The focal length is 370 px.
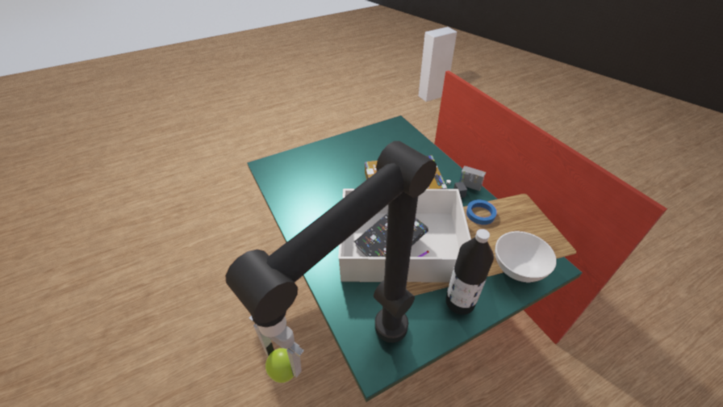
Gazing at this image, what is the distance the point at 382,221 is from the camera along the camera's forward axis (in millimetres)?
1269

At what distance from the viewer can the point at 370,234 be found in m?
1.248

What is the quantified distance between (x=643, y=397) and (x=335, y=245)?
1.845 metres

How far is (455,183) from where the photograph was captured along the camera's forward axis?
143.2 cm

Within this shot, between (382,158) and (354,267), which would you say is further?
(354,267)

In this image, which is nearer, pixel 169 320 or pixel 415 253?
pixel 415 253

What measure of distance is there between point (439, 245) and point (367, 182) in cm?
72.8

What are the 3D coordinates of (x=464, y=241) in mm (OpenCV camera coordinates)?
(329, 120, 1184)

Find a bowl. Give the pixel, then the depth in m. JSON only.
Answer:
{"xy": [524, 256], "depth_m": 1.220}

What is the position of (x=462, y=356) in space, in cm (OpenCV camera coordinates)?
(48.3, 73.0, 176.7)

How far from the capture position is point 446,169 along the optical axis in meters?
1.557

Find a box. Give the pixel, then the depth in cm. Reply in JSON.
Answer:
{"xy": [472, 178], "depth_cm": 143.5}

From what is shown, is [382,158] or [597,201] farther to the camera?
[597,201]

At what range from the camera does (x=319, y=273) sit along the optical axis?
3.912ft

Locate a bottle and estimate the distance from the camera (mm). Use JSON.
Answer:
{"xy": [470, 274], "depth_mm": 946}

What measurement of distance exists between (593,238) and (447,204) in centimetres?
58.8

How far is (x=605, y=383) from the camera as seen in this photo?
5.496ft

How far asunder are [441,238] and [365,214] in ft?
2.499

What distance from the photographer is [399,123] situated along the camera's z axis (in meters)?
1.809

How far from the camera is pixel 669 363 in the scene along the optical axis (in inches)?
68.23
